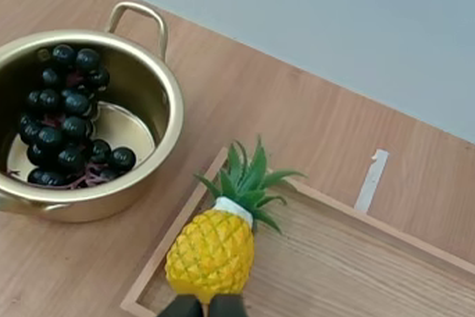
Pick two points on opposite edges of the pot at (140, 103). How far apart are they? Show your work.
Actual size ≈ 15.7 cm
Edges: (30, 34), (94, 218)
Size in pixels = √((94 − 30)² + (218 − 34)²) = 195 px
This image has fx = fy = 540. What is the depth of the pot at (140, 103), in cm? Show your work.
Depth = focal length × actual size ÷ size in pixels = 540 × 15.7 ÷ 195 = 43.5 cm
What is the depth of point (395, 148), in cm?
51.7
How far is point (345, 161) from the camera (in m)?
0.500
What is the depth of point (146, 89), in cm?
45.2
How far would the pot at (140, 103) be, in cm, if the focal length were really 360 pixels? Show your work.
Depth = focal length × actual size ÷ size in pixels = 360 × 15.7 ÷ 195 = 29.0 cm
